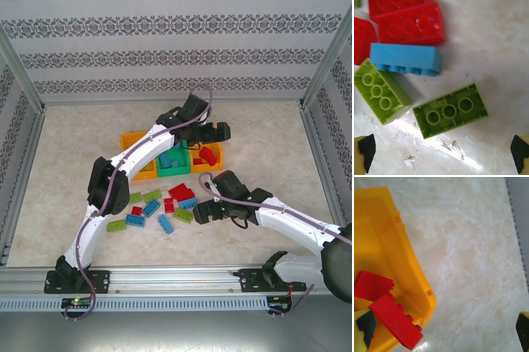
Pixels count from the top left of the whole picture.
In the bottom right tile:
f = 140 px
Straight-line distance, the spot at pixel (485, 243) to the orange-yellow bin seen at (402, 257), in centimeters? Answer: About 24 cm apart.
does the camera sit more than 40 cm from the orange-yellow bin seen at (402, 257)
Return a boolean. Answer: False
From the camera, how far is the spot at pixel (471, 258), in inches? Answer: Depth: 13 in.
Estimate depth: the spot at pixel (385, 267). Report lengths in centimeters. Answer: Approximately 21 cm.
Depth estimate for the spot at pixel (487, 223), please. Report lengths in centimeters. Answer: Roughly 36 cm from the viewpoint.
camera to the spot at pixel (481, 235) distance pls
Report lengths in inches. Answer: Roughly 14 in from the viewpoint.
